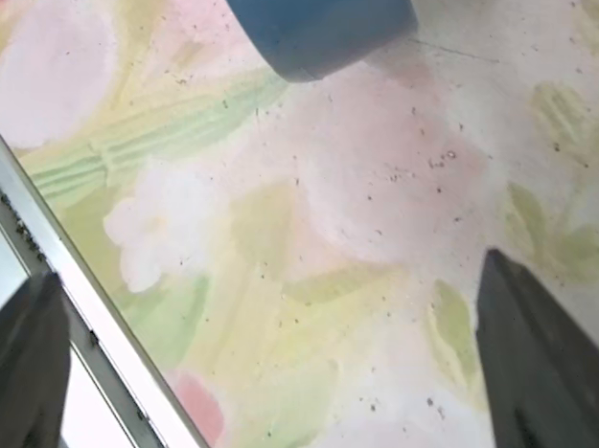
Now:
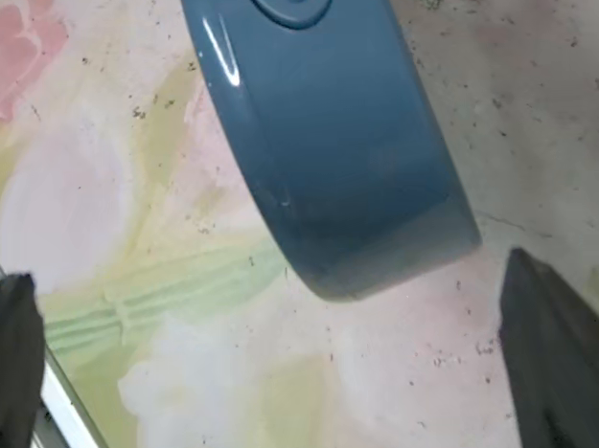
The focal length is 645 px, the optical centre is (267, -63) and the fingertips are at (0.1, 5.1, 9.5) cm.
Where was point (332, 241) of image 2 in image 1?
[283, 11]
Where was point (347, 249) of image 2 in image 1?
[298, 21]
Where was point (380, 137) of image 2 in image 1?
out of view
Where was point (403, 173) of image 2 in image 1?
out of view
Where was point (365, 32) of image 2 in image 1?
out of view
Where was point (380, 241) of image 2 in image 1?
[328, 16]
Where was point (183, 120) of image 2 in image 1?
out of view
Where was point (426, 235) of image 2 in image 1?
[370, 15]
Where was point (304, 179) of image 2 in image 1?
out of view
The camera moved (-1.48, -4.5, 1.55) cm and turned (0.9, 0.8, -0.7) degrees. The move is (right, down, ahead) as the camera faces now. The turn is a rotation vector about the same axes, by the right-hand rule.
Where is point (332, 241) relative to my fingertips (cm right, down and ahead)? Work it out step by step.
Same point in image 1: (283, 11)
Lens distortion: small
Corrected for the turn = (283, 11) rotated by (-0.9, -0.8, 0.7) degrees = (273, 21)
Disparity in y = 21 − 241 = -220 px
Pixels from centre = 21 − (-63) = 84 px
Depth = (focal length × move down − pixels from centre × move ahead) / disparity = (645 × (-4.5) − 84 × 1.55) / (-220) = (-2902.5 − 130.2) / (-220) = -3032.7 / (-220) = 13.8 cm
Right of the camera ≈ 1.4 cm
Down from the camera ≈ 6.1 cm
From the fingertips = (right, down, depth) − fingertips = (1.4, 6.1, 13.8) − (0.1, 5.1, 9.5) = (1.3, 1.0, 4.3) cm
Between the fingers? no
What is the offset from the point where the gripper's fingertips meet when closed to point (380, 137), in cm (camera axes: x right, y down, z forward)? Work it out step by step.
Same point in image 1: out of view, so can't triangulate
Depth by eye ≈ 12.3 cm
Right of the camera ≈ 2.2 cm
Down from the camera ≈ 3.6 cm
From the fingertips = (right, down, depth) − fingertips = (2.2, 3.6, 12.3) − (0.1, 5.1, 9.5) = (2.1, -1.5, 2.8) cm
Between the fingers? no
